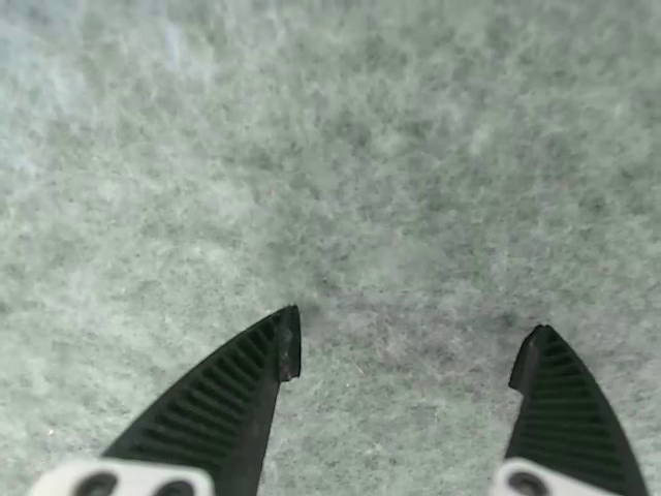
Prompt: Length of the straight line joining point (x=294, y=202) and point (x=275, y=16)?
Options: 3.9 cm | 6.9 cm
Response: 3.9 cm

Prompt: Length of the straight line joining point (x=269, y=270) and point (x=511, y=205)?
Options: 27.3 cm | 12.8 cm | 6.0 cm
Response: 6.0 cm

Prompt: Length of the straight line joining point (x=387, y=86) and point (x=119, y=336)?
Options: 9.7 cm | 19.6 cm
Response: 9.7 cm

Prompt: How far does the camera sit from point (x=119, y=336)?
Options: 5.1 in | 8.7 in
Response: 5.1 in

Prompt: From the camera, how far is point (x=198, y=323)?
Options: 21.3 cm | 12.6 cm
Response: 12.6 cm

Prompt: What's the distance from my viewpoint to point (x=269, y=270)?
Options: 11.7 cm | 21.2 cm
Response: 11.7 cm

